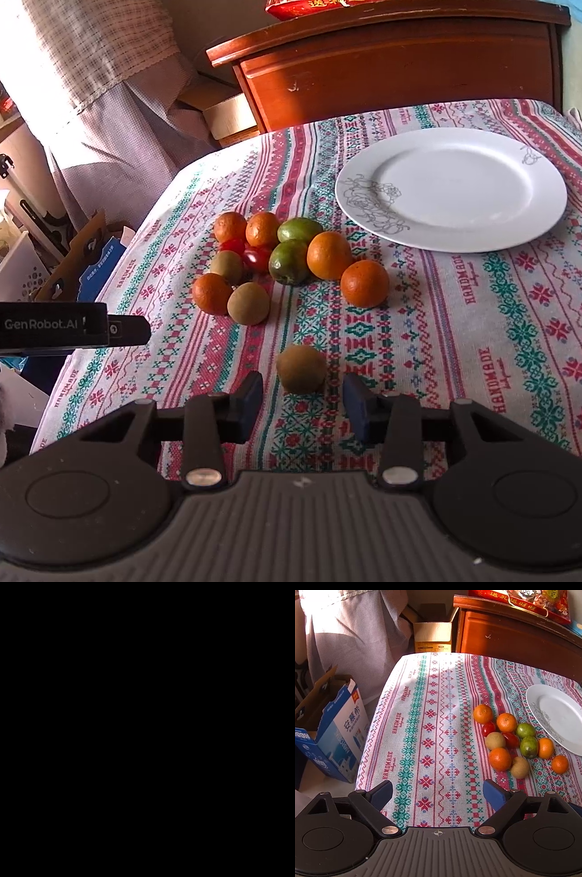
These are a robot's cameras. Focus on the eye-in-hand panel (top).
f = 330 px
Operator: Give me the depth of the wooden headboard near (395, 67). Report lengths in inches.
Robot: 13.6 in
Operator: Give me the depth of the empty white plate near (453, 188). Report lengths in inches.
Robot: 9.9 in
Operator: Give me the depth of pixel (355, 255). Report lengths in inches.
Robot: 9.3 in
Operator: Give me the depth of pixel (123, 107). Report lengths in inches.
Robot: 19.2 in
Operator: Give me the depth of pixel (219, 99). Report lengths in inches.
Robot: 26.1 in
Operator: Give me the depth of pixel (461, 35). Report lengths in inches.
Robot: 11.1 in
